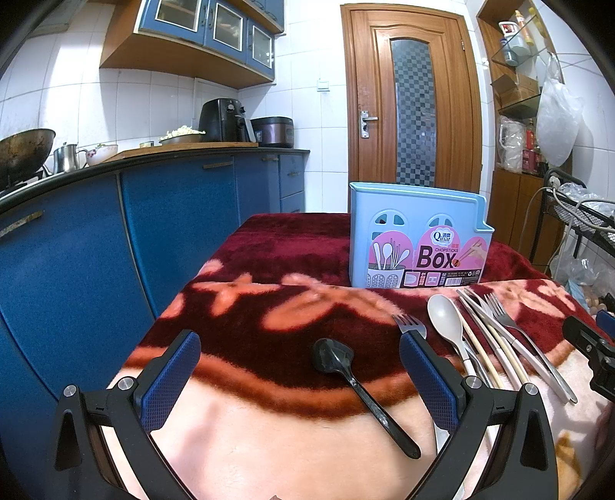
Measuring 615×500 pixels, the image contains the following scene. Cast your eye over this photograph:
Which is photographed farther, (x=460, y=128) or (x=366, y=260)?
(x=460, y=128)

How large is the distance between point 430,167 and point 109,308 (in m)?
1.631

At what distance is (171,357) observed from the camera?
7.9 cm

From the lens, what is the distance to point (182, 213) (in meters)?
0.605

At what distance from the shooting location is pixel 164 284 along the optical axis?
1.902 ft

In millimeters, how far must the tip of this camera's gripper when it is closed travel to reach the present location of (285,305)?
100

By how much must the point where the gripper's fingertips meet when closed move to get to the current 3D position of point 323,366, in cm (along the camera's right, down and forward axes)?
(1.5, 3.7, 2.3)

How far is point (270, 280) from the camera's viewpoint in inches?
12.12

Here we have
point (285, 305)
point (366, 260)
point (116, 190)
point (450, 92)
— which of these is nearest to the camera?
point (285, 305)

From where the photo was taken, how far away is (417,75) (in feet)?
3.225

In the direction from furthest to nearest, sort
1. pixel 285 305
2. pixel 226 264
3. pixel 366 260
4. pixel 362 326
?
pixel 226 264
pixel 366 260
pixel 285 305
pixel 362 326

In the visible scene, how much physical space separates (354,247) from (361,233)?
0.067 ft

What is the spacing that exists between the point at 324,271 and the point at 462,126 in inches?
56.73

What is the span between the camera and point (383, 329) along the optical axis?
0.192m

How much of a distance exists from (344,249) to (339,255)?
2.1 centimetres

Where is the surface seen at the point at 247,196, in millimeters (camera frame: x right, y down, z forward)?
(-222, -270, 913)

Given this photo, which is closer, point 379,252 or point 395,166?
point 379,252

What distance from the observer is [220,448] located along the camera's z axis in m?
0.100

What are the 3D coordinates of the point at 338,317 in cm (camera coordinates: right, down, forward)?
(3.3, 4.9, 21.1)

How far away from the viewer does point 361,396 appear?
0.430 ft

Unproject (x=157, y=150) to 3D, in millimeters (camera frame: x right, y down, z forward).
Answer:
(-348, -271, 447)

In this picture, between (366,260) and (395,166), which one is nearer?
(366,260)

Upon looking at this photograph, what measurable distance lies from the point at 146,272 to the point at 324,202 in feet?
4.084

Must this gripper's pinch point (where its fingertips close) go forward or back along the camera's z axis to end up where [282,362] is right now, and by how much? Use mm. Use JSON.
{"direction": "forward", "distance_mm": 35}

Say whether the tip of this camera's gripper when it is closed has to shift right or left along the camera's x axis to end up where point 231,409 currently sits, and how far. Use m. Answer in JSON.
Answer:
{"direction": "left", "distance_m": 0.045}

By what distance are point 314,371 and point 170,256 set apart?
1.910ft

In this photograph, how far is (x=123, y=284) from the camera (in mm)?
448
